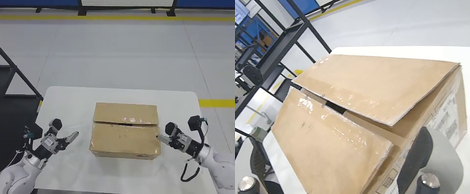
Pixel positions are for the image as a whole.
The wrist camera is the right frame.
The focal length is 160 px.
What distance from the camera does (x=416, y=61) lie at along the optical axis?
24.1cm

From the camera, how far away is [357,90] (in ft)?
0.84

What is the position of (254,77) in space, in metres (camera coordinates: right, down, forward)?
(-0.280, -0.055, 0.457)

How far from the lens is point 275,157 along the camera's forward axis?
1.859 ft

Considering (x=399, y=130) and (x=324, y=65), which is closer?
(x=399, y=130)

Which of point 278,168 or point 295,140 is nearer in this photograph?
point 295,140

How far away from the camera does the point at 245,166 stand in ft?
0.27

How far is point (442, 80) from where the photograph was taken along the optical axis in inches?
7.73

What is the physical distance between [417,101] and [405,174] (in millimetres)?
115

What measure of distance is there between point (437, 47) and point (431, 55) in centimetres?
2.7

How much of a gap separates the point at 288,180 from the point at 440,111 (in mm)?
465

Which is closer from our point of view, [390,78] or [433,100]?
[433,100]

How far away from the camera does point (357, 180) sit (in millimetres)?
173

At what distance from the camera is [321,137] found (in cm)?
24.7

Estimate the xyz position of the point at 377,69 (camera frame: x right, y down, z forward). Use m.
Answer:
(0.040, -0.042, 0.270)

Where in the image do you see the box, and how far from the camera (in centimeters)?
(366,92), 24.3 centimeters

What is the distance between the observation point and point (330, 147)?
22.5 cm

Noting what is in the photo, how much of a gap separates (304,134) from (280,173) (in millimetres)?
334
